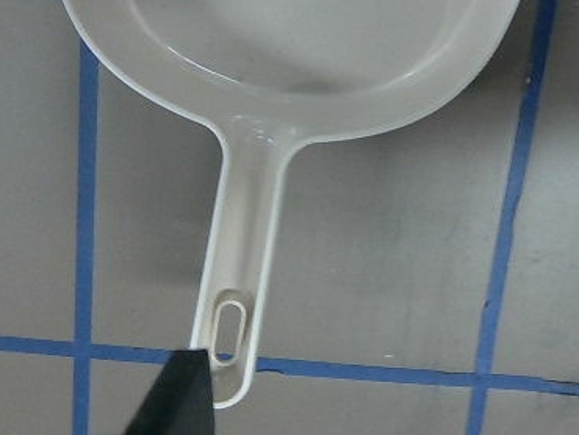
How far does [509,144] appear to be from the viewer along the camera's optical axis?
1.304 ft

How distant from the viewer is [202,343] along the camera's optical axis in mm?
355

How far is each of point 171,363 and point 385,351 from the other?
0.31 metres

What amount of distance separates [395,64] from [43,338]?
0.842ft

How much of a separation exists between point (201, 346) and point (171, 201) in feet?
0.32

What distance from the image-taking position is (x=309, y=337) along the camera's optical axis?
438 millimetres

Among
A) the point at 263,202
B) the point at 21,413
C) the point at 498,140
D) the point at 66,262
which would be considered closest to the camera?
the point at 263,202

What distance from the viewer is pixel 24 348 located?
1.478ft

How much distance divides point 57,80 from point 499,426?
12.90 inches

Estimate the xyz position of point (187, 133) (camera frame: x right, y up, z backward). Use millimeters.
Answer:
(-55, 46, -408)

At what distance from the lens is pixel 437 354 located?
0.44 metres

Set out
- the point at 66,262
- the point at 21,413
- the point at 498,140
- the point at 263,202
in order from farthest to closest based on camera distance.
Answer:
the point at 21,413 → the point at 66,262 → the point at 498,140 → the point at 263,202

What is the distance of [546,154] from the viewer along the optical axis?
0.40 meters

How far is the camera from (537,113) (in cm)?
39.2

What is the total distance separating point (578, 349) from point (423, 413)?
0.336 ft

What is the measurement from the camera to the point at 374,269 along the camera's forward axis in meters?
0.42

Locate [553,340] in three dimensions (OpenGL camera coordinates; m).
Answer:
(0.158, -0.075, -0.430)

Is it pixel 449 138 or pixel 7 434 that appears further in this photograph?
pixel 7 434

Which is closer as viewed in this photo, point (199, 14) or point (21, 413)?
point (199, 14)

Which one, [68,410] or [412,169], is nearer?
[412,169]

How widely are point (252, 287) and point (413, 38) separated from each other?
0.508ft

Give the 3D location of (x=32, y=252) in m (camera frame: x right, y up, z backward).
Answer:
(-0.143, -0.019, -0.433)

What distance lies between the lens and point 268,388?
1.474ft
